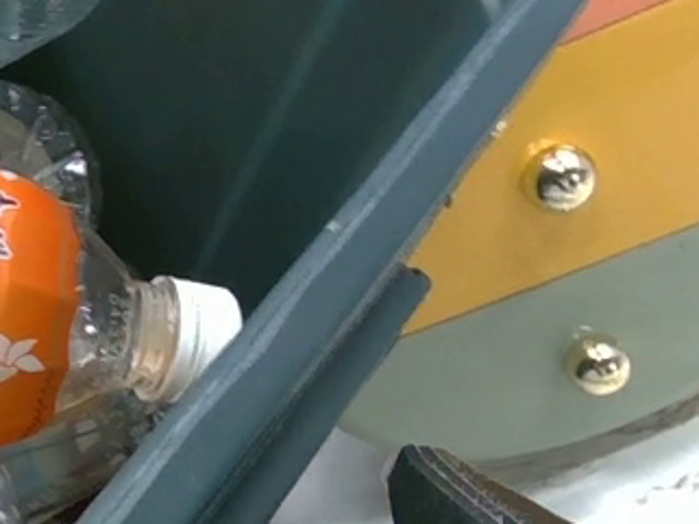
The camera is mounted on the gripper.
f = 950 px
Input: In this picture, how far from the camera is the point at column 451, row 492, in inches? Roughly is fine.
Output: 5 inches.
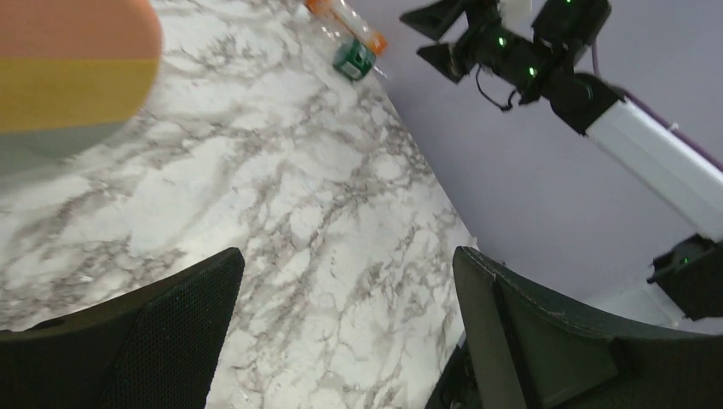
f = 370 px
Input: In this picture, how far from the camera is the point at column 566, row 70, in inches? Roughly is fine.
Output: 17 inches.
